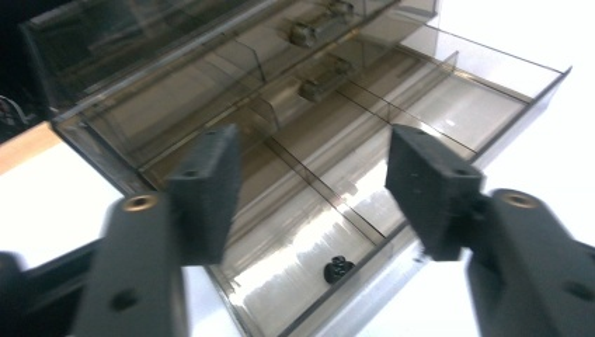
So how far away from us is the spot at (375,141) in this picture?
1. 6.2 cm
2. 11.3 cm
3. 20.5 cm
3.
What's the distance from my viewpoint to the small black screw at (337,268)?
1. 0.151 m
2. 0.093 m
1.
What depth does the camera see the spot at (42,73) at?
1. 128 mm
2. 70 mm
1.
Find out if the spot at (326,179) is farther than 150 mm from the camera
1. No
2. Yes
2.
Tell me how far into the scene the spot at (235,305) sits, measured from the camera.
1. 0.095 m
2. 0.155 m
2.
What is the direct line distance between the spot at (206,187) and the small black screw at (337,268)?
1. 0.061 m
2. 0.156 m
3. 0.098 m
3.
